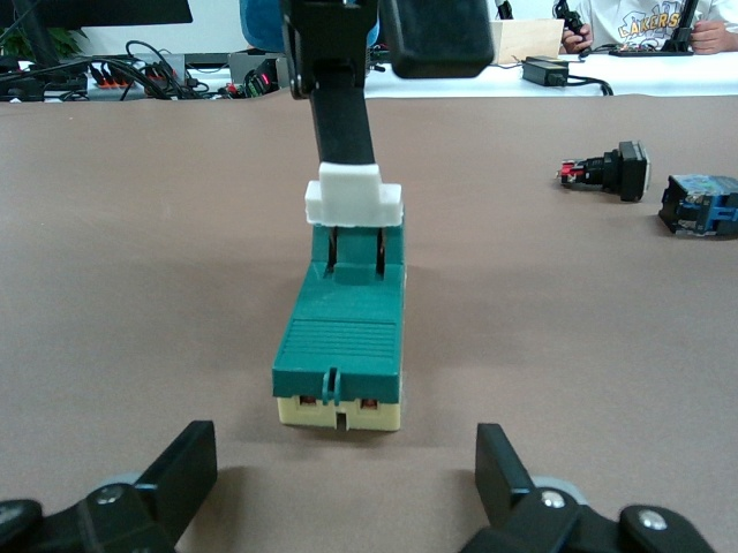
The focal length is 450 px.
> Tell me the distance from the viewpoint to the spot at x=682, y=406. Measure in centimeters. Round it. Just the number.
17
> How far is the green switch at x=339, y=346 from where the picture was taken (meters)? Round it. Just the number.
0.16
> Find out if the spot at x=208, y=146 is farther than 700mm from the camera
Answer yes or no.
no
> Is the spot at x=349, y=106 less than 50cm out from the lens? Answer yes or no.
yes
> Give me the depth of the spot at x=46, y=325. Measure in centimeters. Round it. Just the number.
22
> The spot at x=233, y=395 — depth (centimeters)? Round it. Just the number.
18
